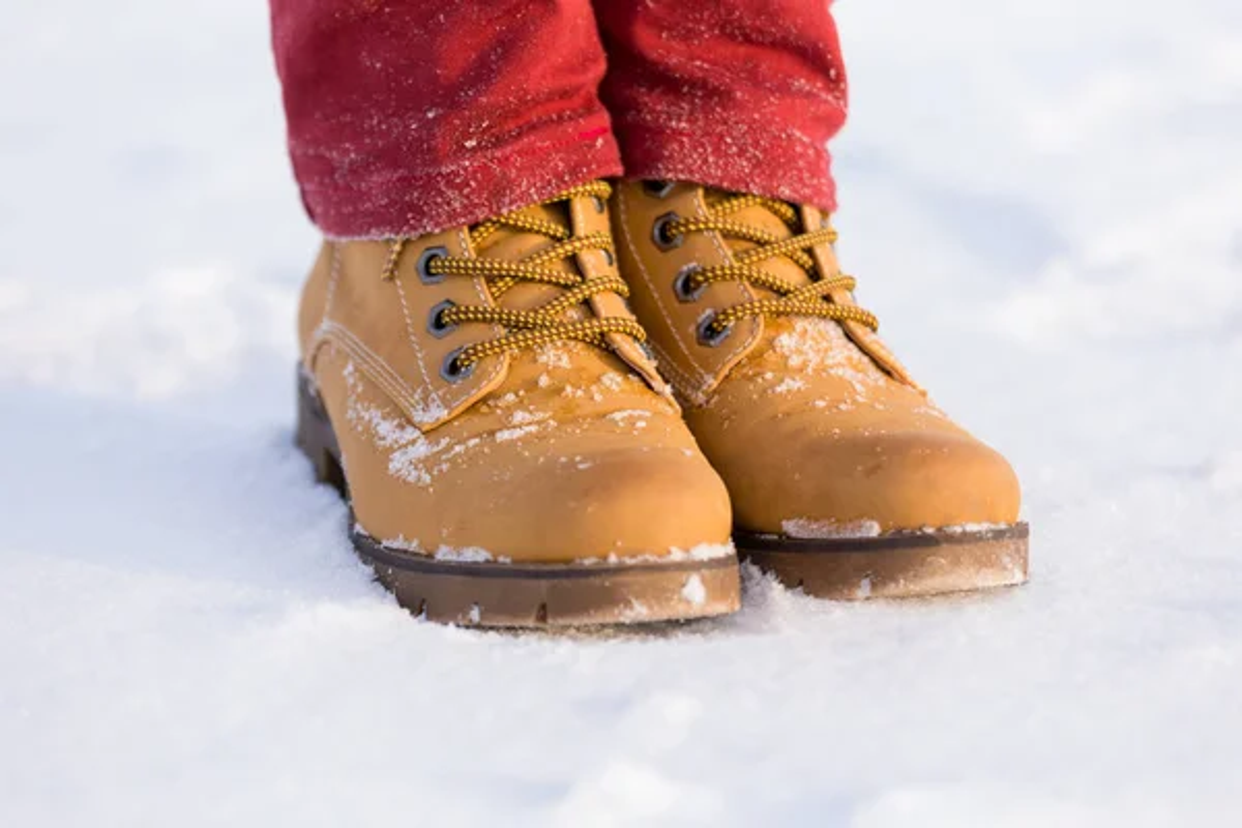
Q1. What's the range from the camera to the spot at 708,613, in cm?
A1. Somewhere near 71 cm.

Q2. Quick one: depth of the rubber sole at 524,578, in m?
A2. That's 0.71 m.

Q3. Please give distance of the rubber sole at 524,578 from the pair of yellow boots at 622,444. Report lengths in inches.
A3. Approximately 2 in.

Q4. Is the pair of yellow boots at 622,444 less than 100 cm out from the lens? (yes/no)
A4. yes

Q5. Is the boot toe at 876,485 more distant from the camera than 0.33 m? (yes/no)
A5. yes

